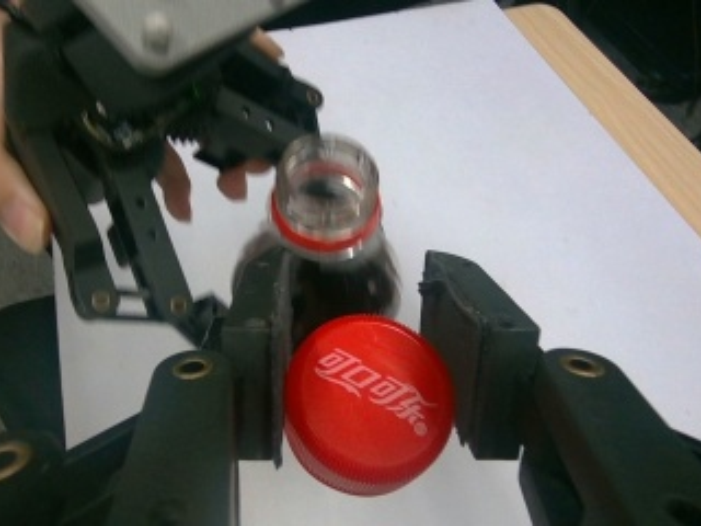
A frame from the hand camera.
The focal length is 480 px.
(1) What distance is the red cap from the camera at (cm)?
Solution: 6.9cm
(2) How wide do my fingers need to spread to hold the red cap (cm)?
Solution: 2.6cm
